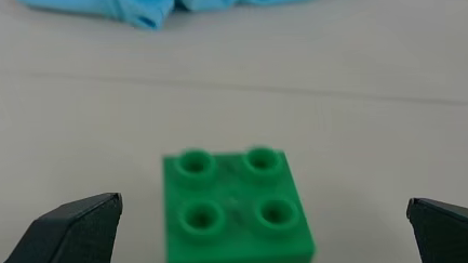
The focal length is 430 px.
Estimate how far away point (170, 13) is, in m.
0.26
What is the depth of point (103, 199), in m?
0.10
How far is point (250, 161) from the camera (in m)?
0.10
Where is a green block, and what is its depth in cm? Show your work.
Position in the image: (236, 241)
Opposite edges: (165, 247), (312, 241)
Span in pixels = sqrt((312 - 165)^2 + (247 - 241)^2) = 147 px
Actual span: about 3.0 cm
Depth = focal length * actual span / span in pixels = 430 * 3.0 / 147 = 8.8 cm
